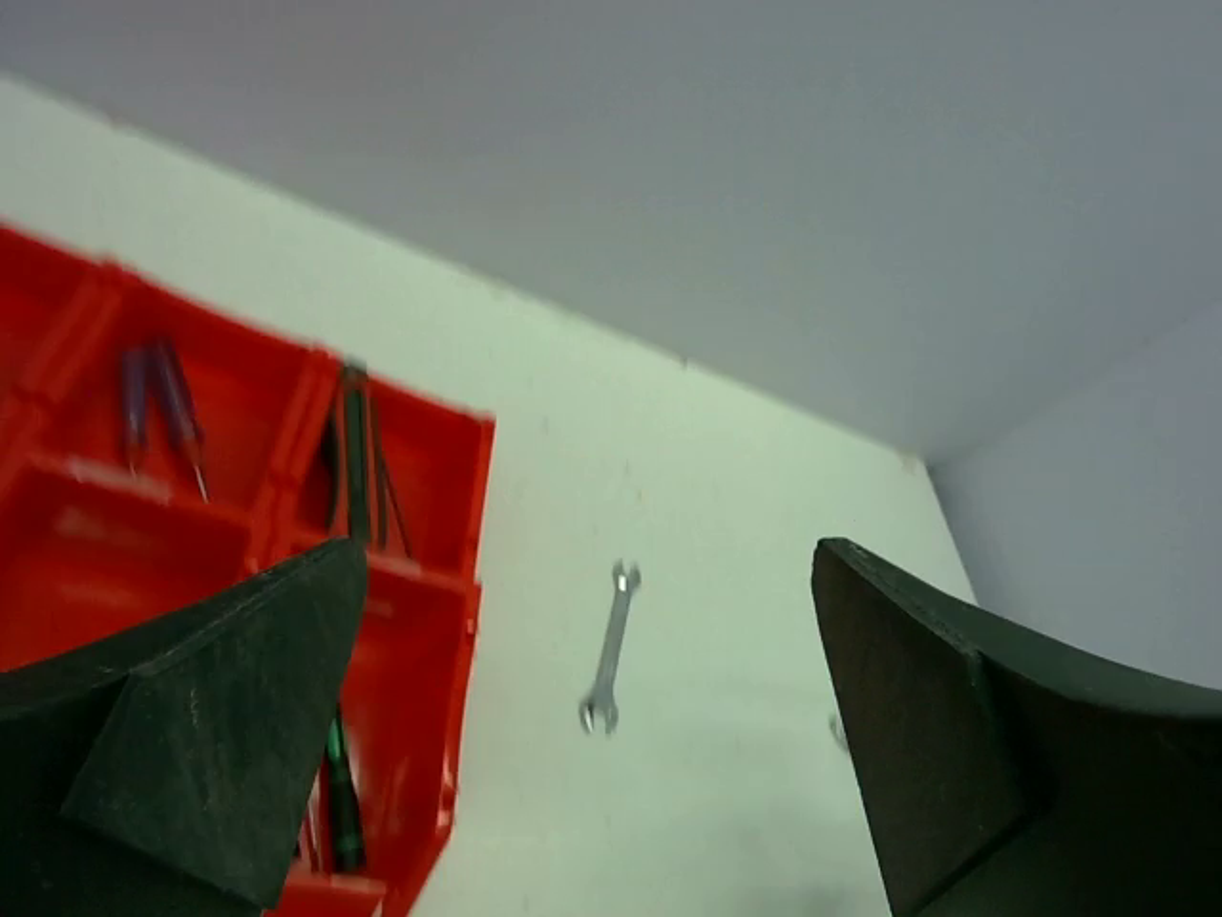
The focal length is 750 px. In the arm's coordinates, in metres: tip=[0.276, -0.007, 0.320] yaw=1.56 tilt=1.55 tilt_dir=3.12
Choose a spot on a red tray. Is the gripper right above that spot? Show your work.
Red tray: pixel (111, 549)
Where the gripper would land: (223, 839)
Gap right in the picture ≈ -0.097 m
Gap up in the picture ≈ 0.125 m
Picture right, in the arm's axes = (cos(yaw), sin(yaw)) = (cos(1.56), sin(1.56)) = (0.011, 1.000)
Picture up, in the arm's axes = (-sin(yaw), cos(yaw)) = (-1.000, 0.011)
Move = gap right × picture right + gap up × picture up = -0.097 × (0.011, 1.000) + 0.125 × (-1.000, 0.011) = (-0.126, -0.096) m
Goal = tip + move = (0.276, -0.007) + (-0.126, -0.096) = (0.150, -0.103) m
Length of the move = √((-0.126)² + (-0.096)²) = 0.158 m
Lined up (within 0.02 m)? 0.158 ≥ 0.02, so no
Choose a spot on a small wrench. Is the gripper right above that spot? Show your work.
Small wrench: pixel (600, 702)
Where the gripper would land: (223, 839)
Gap right in the picture ≈ 0.224 m
Gap up in the picture ≈ 0.117 m
Picture right, in the arm's axes = (cos(yaw), sin(yaw)) = (cos(1.56), sin(1.56)) = (0.011, 1.000)
Picture up, in the arm's axes = (-sin(yaw), cos(yaw)) = (-1.000, 0.011)
Move = gap right × picture right + gap up × picture up = 0.224 × (0.011, 1.000) + 0.117 × (-1.000, 0.011) = (-0.115, 0.225) m
Goal = tip + move = (0.276, -0.007) + (-0.115, 0.225) = (0.161, 0.218) m
Length of the move = √((-0.115)² + 0.225²) = 0.253 m
Lined up (within 0.02 m)? 0.253 ≥ 0.02, so no
